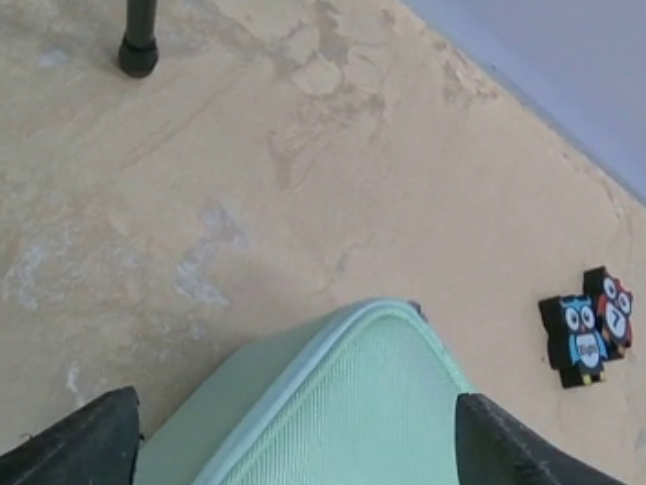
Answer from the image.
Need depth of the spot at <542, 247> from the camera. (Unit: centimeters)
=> 57 cm
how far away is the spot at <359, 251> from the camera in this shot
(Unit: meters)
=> 0.43 m
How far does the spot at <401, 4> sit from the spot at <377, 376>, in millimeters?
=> 358 mm
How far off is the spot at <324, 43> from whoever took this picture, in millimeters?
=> 471 mm
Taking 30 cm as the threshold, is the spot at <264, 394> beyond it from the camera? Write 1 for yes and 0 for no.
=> 0
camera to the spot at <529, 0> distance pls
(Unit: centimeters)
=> 57 cm
